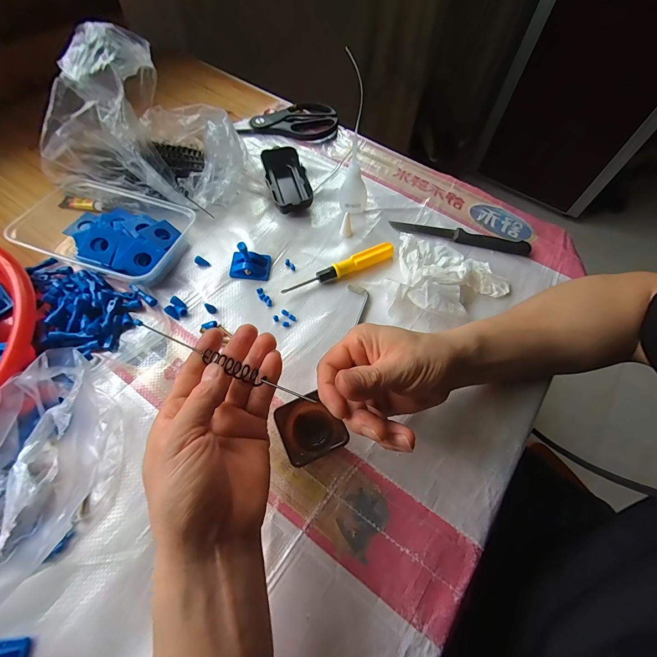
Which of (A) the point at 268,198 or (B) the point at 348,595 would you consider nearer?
(B) the point at 348,595

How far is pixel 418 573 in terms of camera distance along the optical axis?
25.0 centimetres

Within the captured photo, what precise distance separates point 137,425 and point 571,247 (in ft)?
1.800

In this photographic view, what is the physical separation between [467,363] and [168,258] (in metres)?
0.332

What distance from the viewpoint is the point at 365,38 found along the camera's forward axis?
4.000ft

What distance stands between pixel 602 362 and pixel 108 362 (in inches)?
19.33

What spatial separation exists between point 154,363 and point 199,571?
0.214 m

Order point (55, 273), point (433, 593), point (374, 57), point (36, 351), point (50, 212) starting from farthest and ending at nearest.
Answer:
1. point (374, 57)
2. point (50, 212)
3. point (55, 273)
4. point (36, 351)
5. point (433, 593)

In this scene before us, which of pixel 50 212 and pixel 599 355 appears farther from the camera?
pixel 50 212

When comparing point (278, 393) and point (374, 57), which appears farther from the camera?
point (374, 57)

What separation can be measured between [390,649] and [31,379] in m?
0.343

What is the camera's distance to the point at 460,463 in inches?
11.43

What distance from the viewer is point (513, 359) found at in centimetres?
27.9

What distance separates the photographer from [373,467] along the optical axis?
11.30 inches

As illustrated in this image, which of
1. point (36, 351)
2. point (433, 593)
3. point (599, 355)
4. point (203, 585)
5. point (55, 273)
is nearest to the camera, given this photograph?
point (203, 585)

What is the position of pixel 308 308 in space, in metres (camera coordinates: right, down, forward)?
(-0.020, -0.023, 0.366)

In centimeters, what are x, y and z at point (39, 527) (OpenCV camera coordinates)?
(-18.2, 12.6, 21.2)

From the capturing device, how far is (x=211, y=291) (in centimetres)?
37.3

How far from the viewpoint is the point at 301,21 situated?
1099 millimetres

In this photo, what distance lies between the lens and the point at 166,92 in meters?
0.586

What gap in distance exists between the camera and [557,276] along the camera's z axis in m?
0.396

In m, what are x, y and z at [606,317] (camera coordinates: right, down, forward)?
(0.252, -0.010, 0.281)

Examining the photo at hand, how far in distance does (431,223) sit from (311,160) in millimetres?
208
